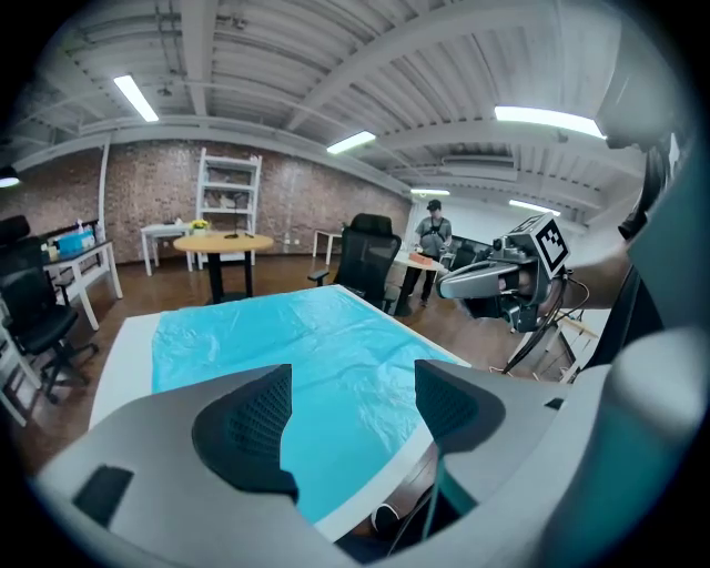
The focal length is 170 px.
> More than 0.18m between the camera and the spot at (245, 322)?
Yes.
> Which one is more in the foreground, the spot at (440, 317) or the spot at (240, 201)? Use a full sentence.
The spot at (440, 317) and the spot at (240, 201) differ in depth, and the closer of them is the spot at (440, 317).
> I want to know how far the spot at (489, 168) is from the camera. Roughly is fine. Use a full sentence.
Seen from the camera, the spot at (489, 168) lies at a depth of 2.2m.
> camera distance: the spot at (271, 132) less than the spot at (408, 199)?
Yes.
